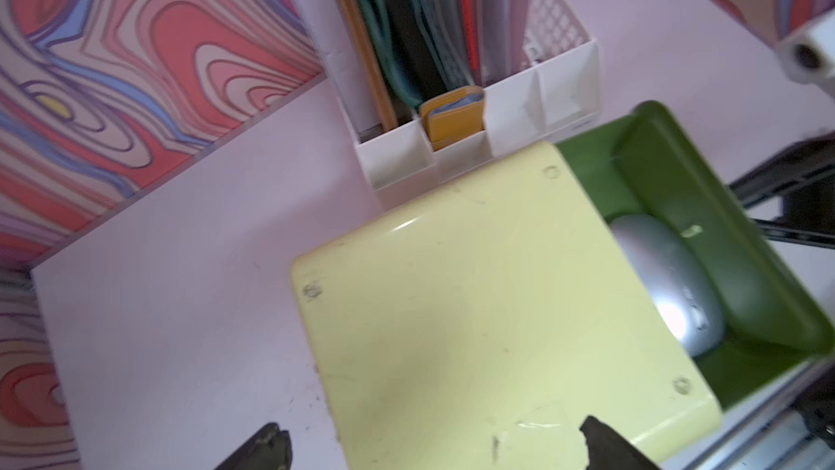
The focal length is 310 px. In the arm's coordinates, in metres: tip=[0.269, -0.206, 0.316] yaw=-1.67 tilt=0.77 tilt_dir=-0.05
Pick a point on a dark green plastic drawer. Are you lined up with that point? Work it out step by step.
Dark green plastic drawer: at (783, 326)
Where the gripper would land, going straight down: (439, 409)
Error right in the picture: about 0.238 m
Error up in the picture: about 0.044 m
Picture right, in the arm's axes = (cos(yaw), sin(yaw)) = (cos(-1.67), sin(-1.67)) = (-0.099, -0.995)
Picture up, in the arm's axes = (-sin(yaw), cos(yaw)) = (0.995, -0.099)
Move = error right * picture right + error up * picture up = 0.238 * (-0.099, -0.995) + 0.044 * (0.995, -0.099) = (0.020, -0.241) m
New position = tip + move = (0.269, -0.206) + (0.020, -0.241) = (0.289, -0.447) m
Length of the move = sqrt(0.020^2 + (-0.241)^2) = 0.242 m
Lined up (within 0.02 m)? 0.242 >= 0.02, so no
